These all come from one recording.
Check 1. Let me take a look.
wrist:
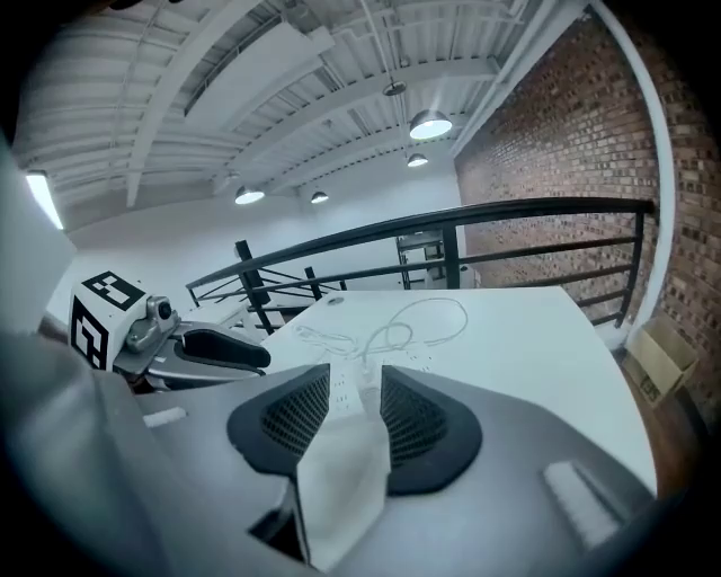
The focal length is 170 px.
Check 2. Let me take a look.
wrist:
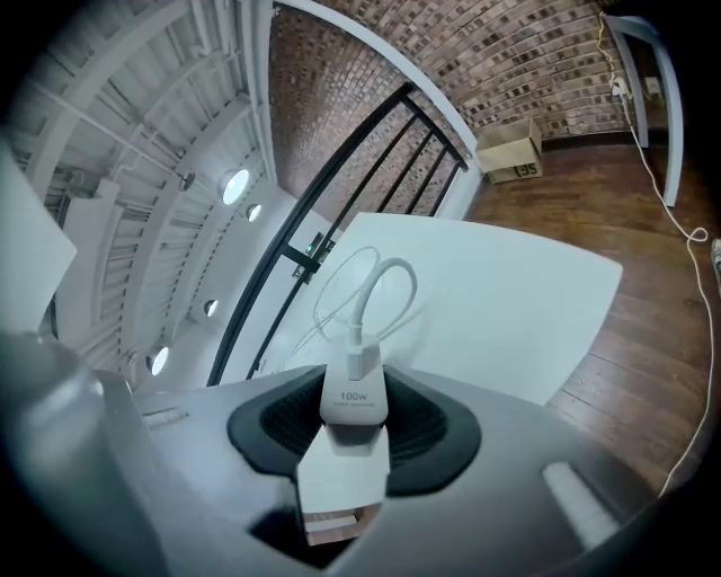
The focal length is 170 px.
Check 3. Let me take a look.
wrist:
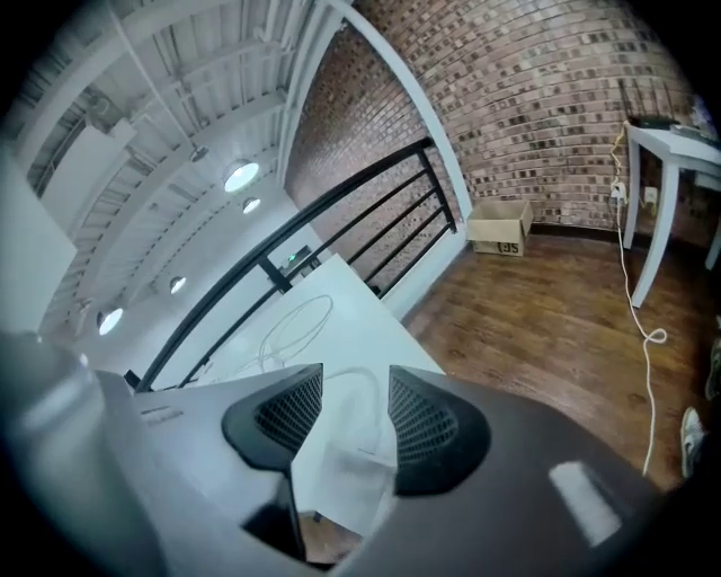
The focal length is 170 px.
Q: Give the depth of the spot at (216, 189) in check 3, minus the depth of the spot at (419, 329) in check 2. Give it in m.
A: 2.68 m
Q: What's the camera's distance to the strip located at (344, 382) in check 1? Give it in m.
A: About 0.26 m
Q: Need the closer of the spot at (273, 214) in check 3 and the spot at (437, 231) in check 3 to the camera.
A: The spot at (437, 231) in check 3
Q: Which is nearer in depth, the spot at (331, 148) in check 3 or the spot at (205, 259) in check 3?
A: The spot at (331, 148) in check 3
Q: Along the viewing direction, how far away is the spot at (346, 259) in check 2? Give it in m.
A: About 0.39 m
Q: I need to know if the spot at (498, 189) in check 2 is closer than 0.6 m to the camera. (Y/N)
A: N
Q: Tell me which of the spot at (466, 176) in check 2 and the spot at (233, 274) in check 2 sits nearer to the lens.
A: The spot at (466, 176) in check 2
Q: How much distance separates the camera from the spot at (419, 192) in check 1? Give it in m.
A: About 4.69 m
